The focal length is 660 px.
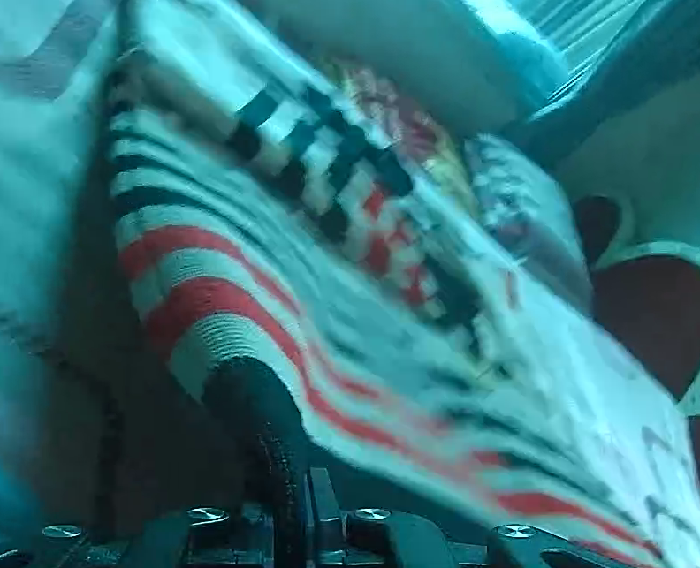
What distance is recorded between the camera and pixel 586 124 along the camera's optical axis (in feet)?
7.889

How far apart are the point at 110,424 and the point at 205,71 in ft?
0.916

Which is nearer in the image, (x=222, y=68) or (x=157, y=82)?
(x=157, y=82)

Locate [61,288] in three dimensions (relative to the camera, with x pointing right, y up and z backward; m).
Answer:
(-0.102, -0.001, -0.219)

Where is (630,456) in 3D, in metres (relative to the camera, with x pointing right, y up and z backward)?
(0.379, -0.222, -0.803)

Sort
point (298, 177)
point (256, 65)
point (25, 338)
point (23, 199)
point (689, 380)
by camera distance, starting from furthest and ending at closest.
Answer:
point (689, 380) → point (256, 65) → point (298, 177) → point (23, 199) → point (25, 338)

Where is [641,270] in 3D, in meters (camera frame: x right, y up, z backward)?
(1.054, 0.059, -2.222)

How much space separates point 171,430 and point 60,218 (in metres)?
0.094

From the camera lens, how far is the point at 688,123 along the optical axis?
7.902 ft

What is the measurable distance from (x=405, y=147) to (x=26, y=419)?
156.5cm

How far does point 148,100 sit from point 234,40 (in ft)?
0.661

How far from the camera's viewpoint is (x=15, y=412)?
6.85 inches

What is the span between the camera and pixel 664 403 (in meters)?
1.101

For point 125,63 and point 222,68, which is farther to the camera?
point 222,68

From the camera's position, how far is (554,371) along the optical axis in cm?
71.0

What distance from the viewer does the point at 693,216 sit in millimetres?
2214

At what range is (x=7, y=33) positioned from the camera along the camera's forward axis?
277 millimetres

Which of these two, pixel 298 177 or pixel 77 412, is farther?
pixel 298 177

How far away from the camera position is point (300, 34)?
208.3 cm

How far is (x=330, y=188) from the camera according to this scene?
439 mm

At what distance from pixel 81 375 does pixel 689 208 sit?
2.486 metres

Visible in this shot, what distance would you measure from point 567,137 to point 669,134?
1.532 feet

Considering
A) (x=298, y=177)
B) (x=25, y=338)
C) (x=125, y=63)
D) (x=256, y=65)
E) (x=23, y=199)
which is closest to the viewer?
(x=25, y=338)
